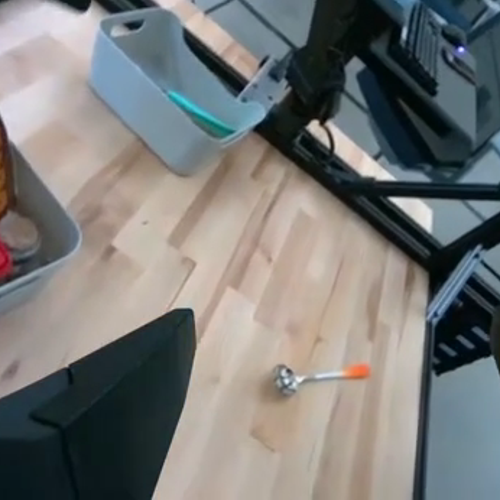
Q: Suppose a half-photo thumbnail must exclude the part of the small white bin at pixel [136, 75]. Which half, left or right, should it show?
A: right
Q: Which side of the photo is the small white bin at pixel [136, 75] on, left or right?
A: left
